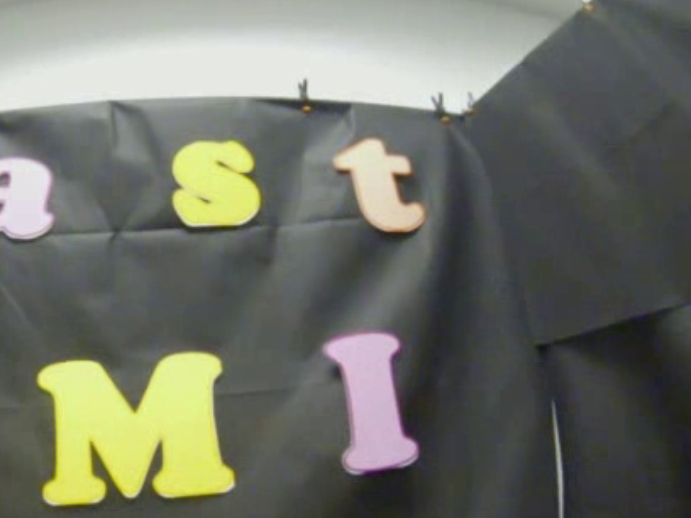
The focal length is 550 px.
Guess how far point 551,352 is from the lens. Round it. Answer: 49 inches
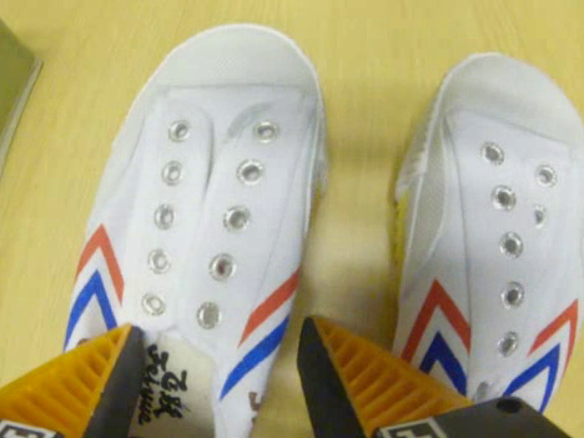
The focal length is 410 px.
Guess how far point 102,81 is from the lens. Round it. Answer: 8 inches
